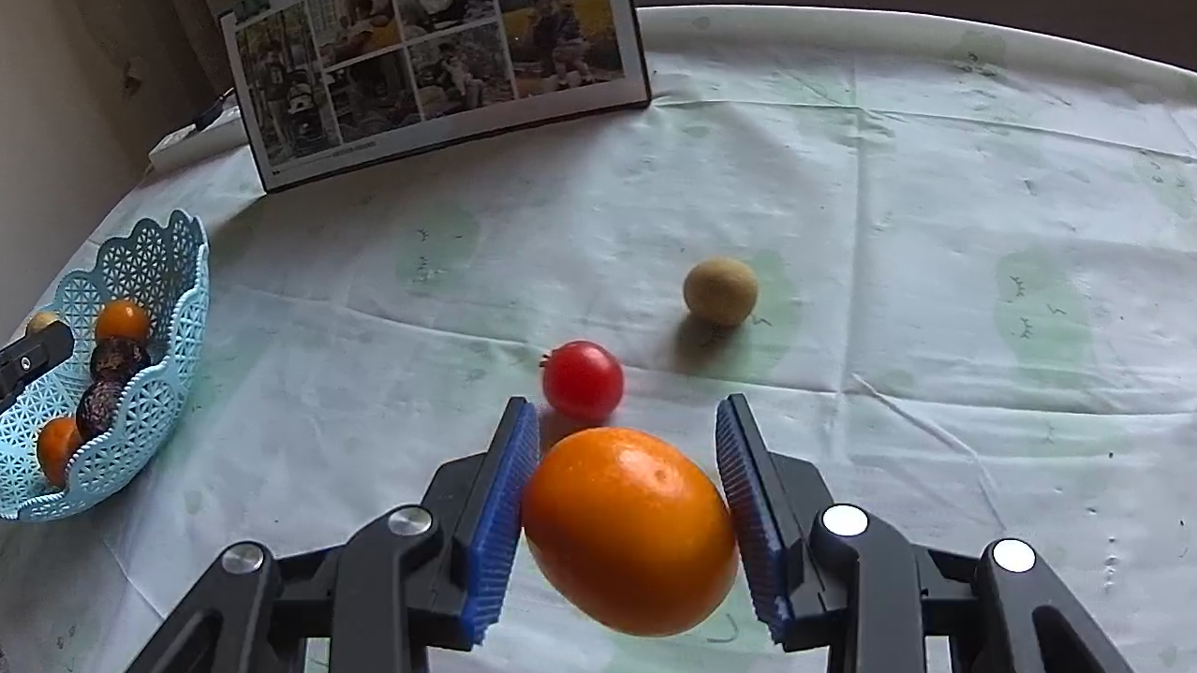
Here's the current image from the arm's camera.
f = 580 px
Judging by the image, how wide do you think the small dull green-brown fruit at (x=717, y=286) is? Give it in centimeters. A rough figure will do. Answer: 3
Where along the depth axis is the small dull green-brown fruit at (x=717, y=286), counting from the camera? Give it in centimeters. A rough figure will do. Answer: 20
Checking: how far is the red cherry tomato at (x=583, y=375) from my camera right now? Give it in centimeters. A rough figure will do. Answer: 18
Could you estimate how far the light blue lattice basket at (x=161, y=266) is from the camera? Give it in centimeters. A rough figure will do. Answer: 28
